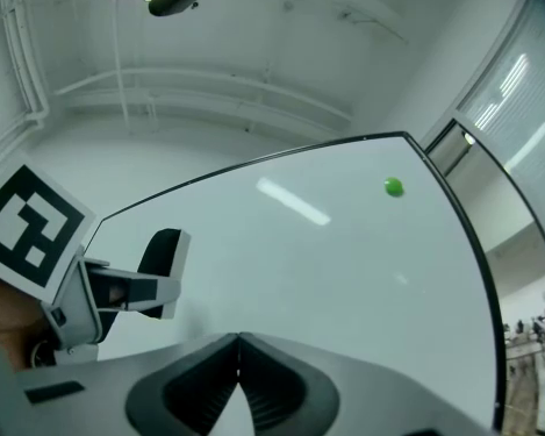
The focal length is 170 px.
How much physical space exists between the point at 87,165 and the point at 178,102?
3.447 feet

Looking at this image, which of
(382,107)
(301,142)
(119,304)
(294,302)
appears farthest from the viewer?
(301,142)

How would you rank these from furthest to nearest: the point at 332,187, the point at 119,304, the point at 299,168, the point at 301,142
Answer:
the point at 301,142 → the point at 299,168 → the point at 332,187 → the point at 119,304

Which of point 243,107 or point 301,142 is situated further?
point 301,142

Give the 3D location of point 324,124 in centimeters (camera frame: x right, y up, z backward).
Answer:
(64.9, 112.3, -205.2)

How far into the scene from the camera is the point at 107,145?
47.39 inches

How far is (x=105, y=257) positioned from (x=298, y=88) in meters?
2.275

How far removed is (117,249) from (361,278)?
58.2 cm

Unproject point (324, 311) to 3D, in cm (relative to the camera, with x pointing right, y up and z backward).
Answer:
(6.2, -10.3, -18.3)

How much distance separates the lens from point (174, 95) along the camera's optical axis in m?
1.397

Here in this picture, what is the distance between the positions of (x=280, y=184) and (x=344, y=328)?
25.6 centimetres

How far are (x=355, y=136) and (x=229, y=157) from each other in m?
1.554

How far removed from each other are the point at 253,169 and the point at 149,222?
0.312 m

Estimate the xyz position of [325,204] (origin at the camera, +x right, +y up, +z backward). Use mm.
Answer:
(84, 22, -278)

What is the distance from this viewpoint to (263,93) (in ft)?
5.840

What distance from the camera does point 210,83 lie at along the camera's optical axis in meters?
1.628

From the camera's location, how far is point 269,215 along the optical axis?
29.5cm

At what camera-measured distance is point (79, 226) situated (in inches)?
2.49

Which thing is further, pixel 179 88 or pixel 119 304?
pixel 179 88

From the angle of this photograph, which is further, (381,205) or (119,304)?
(381,205)

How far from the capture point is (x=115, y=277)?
0.086m

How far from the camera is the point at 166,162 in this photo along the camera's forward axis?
4.542ft

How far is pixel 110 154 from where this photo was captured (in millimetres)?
1178
